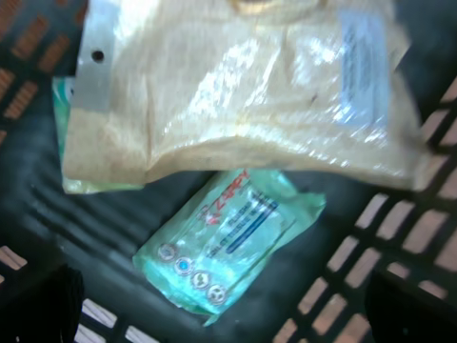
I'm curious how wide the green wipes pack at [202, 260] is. About 6.8 cm, judging by the image.
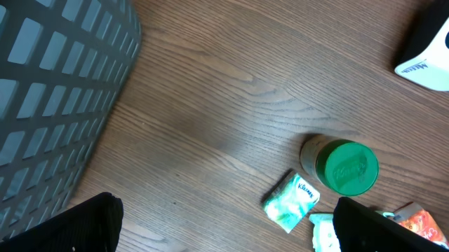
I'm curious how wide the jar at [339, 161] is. About 6.0 cm, judging by the image.
